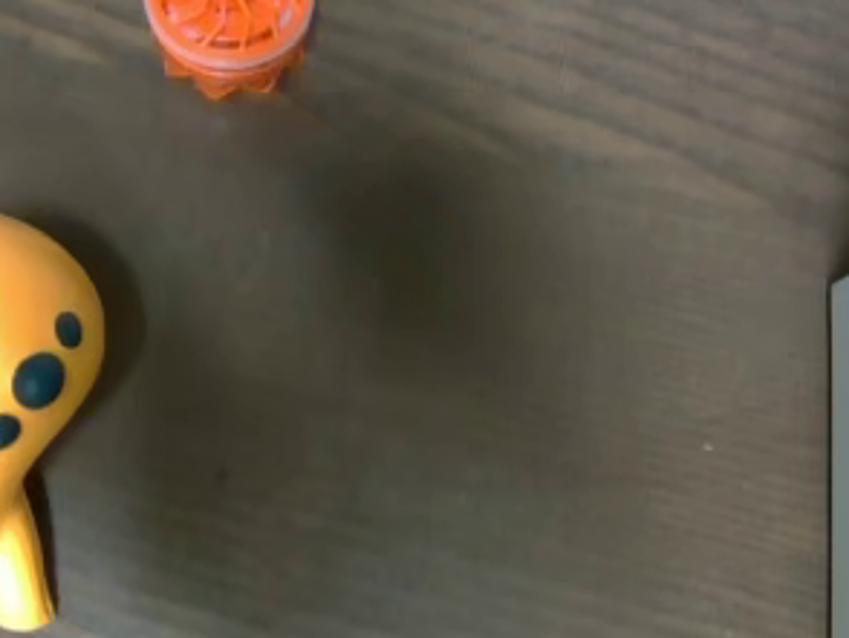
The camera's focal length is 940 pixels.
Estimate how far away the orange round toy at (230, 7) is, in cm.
28.5
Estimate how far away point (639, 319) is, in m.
0.29
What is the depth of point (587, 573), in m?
0.28
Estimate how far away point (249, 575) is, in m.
0.27
